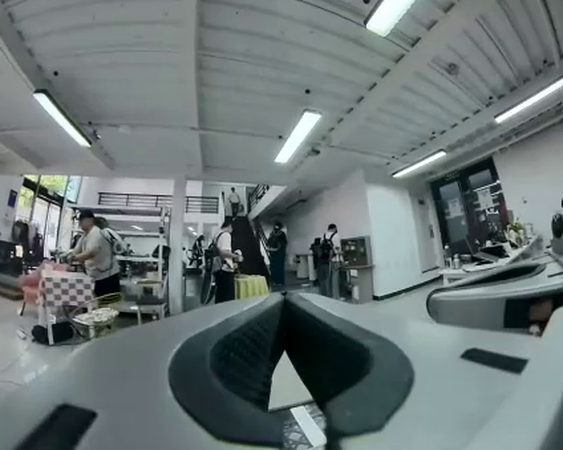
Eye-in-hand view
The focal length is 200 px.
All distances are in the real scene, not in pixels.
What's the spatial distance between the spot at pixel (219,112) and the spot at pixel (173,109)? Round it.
0.6 m
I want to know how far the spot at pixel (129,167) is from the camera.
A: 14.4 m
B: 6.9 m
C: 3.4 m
C: 3.4 m
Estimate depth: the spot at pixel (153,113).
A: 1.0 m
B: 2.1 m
B: 2.1 m
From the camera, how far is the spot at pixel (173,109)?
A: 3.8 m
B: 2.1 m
B: 2.1 m
